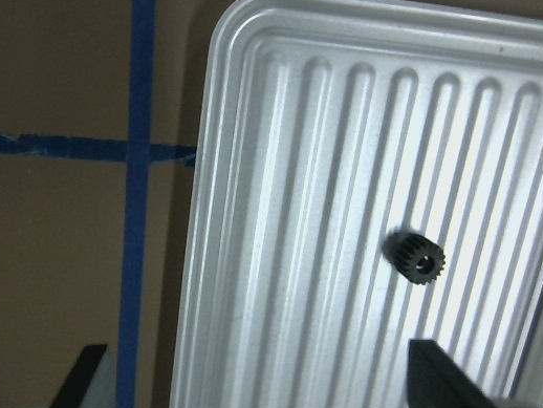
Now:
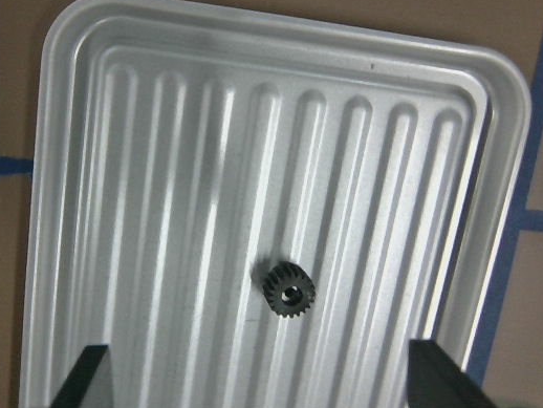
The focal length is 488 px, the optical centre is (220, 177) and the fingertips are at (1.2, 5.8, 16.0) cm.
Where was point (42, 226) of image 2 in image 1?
[200, 207]
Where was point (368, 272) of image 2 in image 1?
[487, 243]
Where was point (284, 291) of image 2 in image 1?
[418, 260]
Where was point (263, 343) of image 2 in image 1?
[390, 309]
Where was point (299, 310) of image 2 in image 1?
[431, 278]
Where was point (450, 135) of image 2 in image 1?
out of view
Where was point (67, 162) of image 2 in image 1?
[219, 147]
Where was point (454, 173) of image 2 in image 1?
out of view
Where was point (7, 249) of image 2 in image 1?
[159, 231]
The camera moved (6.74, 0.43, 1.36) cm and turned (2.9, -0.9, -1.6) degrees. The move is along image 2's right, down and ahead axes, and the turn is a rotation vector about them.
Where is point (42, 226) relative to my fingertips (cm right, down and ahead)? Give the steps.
Match in image 1: (200, 207)
Lens distortion: small
Without the rotation = (200, 207) rotated by (-2.9, 0.9, 1.6) degrees = (206, 231)
Parallax in x = 206 - 42 = 164 px
Pixels from centre = 206 - 220 = -14 px
Depth = (focal length · move right - pixels from centre · move ahead) / parallax = (488 · 6.74 - (-14) · 1.36) / 164 = (3289.12 - (-19.04)) / 164 = 3308.16 / 164 = 20.2 cm
Right of the camera = (x - centre x) · depth / focal length = (42 - 220) · 20.2 / 488 = -7.4 cm
Down from the camera = (y - centre y) · depth / focal length = (226 - 177) · 20.2 / 488 = 2.0 cm
From the fingertips = (right, down, depth) - fingertips = (-7.4, 2.0, 20.2) - (1.2, 5.8, 16.0) = (-8.6, -3.8, 4.2) cm
Would the fingertips close on that exact spot? no
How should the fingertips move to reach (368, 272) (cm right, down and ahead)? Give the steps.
Match in image 1: (487, 243)
Lens distortion: small
Without the rotation = (487, 243) rotated by (-2.9, 0.9, 1.6) degrees = (497, 277)
Parallax in x = 497 - 368 = 129 px
Pixels from centre = 497 - 220 = 277 px
Depth = (focal length · move right - pixels from centre · move ahead) / parallax = (488 · 6.74 - 277 · 1.36) / 129 = (3289.12 - 376.72) / 129 = 2912.4 / 129 = 22.6 cm
Right of the camera = (x - centre x) · depth / focal length = (368 - 220) · 22.6 / 488 = 6.9 cm
Down from the camera = (y - centre y) · depth / focal length = (272 - 177) · 22.6 / 488 = 4.4 cm
From the fingertips = (right, down, depth) - fingertips = (6.9, 4.4, 22.6) - (1.2, 5.8, 16.0) = (5.7, -1.4, 6.6) cm
Would the fingertips close on that exact spot? no
